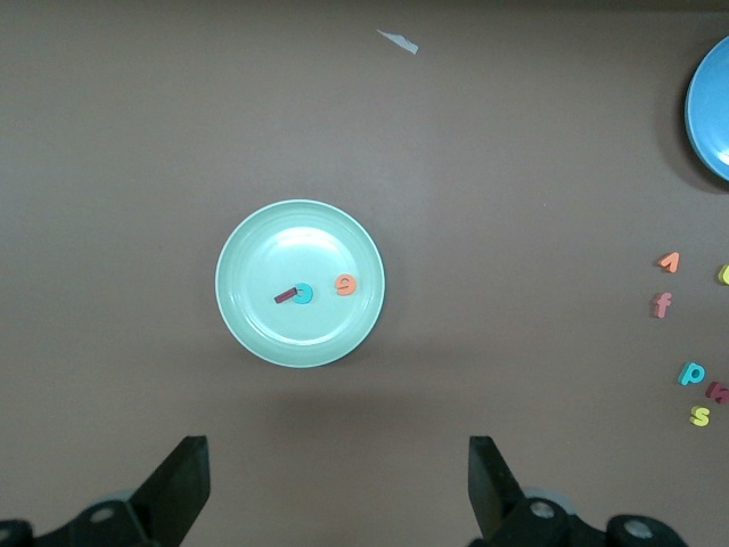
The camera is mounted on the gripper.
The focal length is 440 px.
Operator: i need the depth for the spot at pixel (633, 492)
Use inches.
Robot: Roughly 22.9 inches.
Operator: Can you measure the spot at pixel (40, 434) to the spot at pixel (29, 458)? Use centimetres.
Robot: Approximately 3.3 centimetres.
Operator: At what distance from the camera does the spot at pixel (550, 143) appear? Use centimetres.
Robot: 54.9 centimetres.
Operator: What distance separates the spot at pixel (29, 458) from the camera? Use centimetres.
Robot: 54.0 centimetres.
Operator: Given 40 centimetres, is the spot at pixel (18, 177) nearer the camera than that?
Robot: No.
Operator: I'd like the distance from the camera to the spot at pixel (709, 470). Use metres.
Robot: It's roughly 0.584 metres from the lens.
